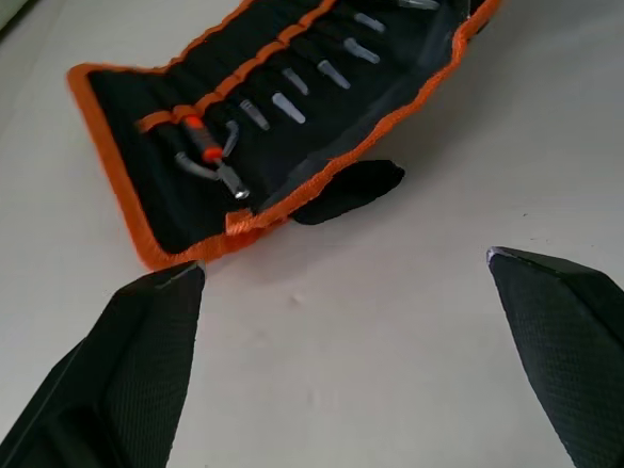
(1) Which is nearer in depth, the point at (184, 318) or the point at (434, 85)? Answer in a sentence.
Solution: Measured from the camera, the closer of the point at (184, 318) and the point at (434, 85) is the point at (184, 318).
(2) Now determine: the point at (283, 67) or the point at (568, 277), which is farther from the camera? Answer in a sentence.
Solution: Between the point at (568, 277) and the point at (283, 67), the one that lies farther from the camera is the point at (283, 67).
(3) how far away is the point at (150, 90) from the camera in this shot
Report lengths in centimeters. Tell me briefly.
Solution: The scene depth at the point at (150, 90) is 20.4cm.
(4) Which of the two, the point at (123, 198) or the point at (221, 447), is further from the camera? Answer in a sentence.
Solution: Looking at the point at (123, 198) and the point at (221, 447), the one further back is the point at (123, 198).
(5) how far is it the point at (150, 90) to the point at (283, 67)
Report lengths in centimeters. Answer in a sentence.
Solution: Measured in 3D, the distance from the point at (150, 90) to the point at (283, 67) is 6.8cm.
